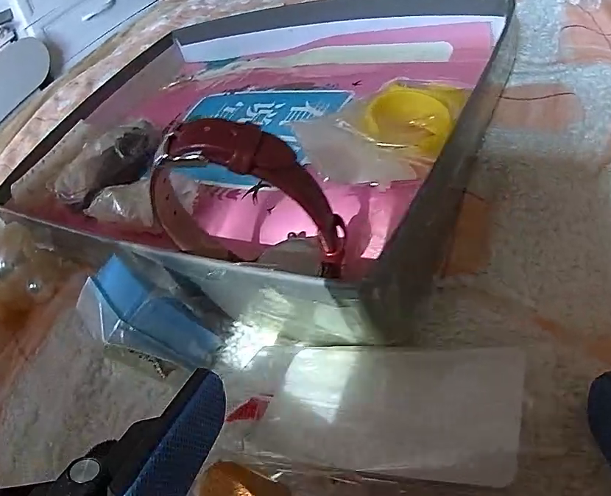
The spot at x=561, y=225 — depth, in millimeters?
142 mm or so.

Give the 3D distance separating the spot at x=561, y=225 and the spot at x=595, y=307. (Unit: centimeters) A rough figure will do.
roughly 4 cm

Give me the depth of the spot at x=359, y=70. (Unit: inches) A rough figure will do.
Its depth is about 11 in.

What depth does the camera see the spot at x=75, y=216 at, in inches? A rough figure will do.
It's about 10 in away.

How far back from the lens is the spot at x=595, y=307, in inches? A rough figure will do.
I'd say 5 in.

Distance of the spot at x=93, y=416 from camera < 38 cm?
yes

